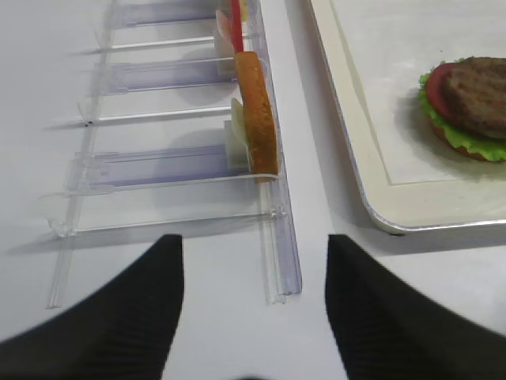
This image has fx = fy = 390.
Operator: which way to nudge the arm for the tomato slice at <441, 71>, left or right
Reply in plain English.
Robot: Right.
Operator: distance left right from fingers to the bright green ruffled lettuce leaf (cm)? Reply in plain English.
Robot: From here, 21.0 cm to the right.
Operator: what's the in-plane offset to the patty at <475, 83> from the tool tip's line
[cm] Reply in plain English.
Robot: The move is 20.0 cm to the right and 1.6 cm up.
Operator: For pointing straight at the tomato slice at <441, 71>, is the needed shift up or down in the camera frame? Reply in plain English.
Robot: The answer is up.
